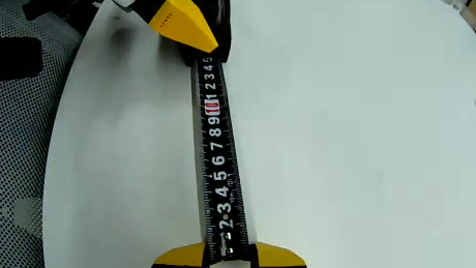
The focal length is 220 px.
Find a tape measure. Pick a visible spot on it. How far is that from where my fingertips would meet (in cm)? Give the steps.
Where the fingertips would meet: pixel (237, 234), depth ≈ 12.5 cm
Tape measure: pixel (219, 186), depth ≈ 12.3 cm
Forward = object depth - fingertip depth = 12.3 - 12.5 = -0.2 cm
Right of the fingertips ≈ -1.0 cm
Down from the fingertips ≈ -3.2 cm
Straight-line distance = √(forward² + right² + down²) = √((-0.2)² + (-1.0)² + (-3.2)²) = 3.4 cm
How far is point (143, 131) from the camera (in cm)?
15.2
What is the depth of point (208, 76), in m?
0.16
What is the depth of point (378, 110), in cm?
16.5
